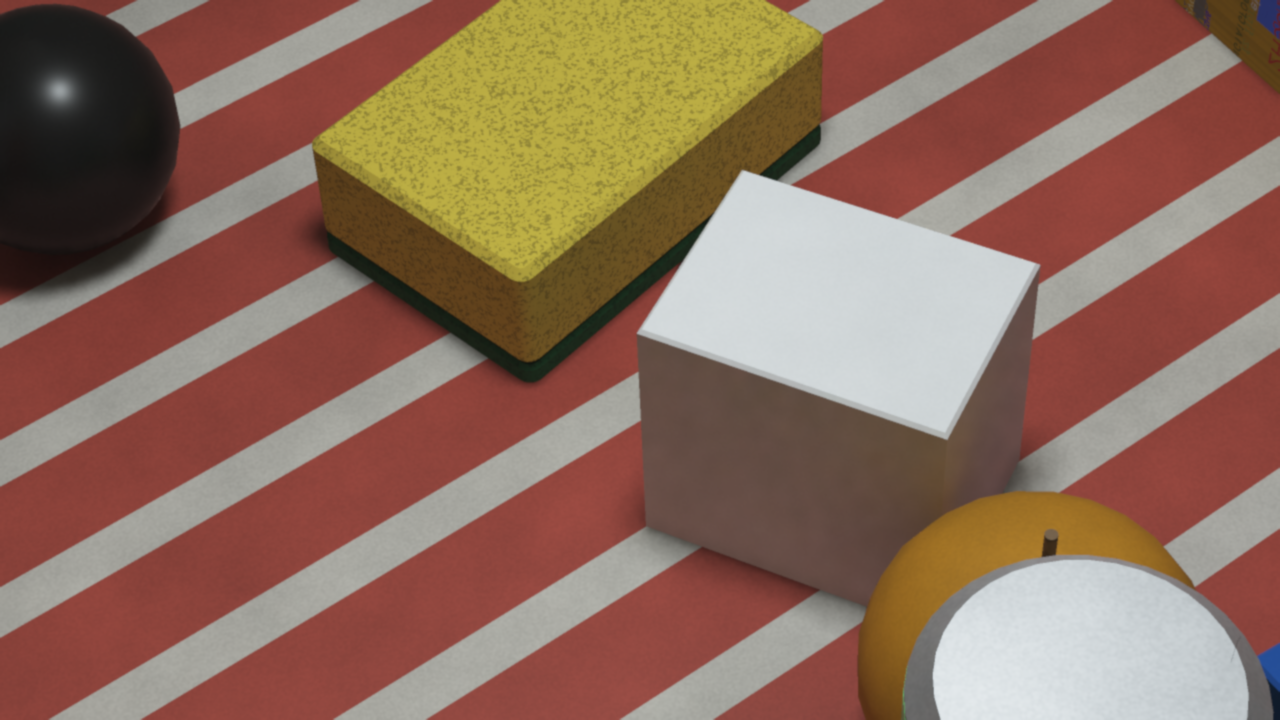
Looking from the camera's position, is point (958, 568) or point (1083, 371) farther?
point (1083, 371)

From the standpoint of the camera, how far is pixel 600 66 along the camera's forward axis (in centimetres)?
63.9

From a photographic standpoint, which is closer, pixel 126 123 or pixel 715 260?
pixel 715 260

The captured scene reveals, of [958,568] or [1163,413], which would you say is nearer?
[958,568]

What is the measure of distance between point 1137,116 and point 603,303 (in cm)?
14.2

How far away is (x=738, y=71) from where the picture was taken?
2.088ft

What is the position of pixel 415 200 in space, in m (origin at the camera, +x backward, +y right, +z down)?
(-0.613, -0.049, -0.035)

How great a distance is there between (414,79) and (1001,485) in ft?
0.530

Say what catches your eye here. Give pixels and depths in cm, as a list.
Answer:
- block (829, 384): 53.9 cm

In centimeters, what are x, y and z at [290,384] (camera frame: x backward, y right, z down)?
(-62.6, -7.8, 0.5)

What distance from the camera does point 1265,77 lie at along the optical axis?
67.8 cm

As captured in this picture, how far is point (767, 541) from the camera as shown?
580mm

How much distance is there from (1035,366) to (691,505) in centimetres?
9.1

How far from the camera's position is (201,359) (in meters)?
0.632

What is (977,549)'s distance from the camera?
20.27 inches

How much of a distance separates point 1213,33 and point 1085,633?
0.313 m

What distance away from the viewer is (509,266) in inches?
23.60

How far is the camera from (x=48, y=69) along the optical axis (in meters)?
0.616
